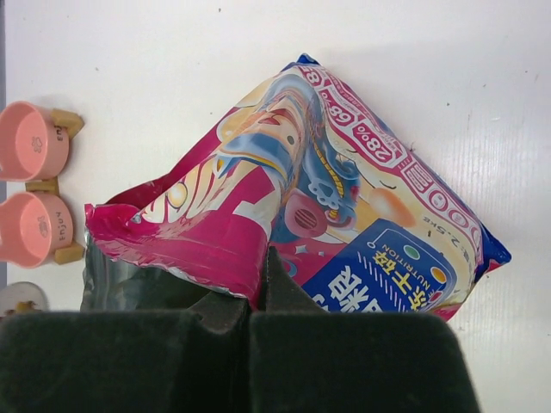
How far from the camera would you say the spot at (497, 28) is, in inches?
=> 14.0 in
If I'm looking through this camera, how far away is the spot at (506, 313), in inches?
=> 14.5 in
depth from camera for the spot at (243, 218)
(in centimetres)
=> 12.3 cm
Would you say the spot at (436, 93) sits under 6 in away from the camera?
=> no
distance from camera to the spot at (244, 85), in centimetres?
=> 45.8 cm
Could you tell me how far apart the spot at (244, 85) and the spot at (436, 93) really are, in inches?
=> 9.4 in
